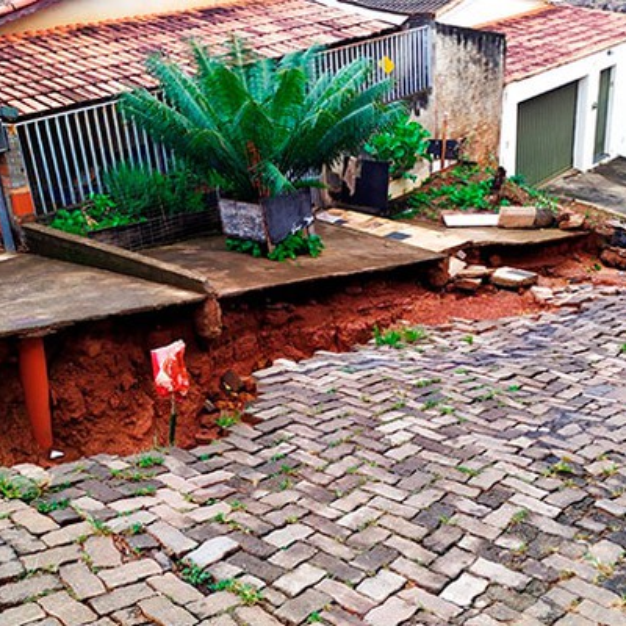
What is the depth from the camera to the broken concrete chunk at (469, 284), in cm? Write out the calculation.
Edges: (452, 284), (481, 286)
Actual size across the view: about 37.4 cm
Size in the image = sqrt((481 - 452)^2 + (286 - 284)^2) = 29 px
Focal length: about 840 px
Distance from the camera = focal length * actual size / size in the image = 840 * 37.4 / 29 = 1083.3 cm
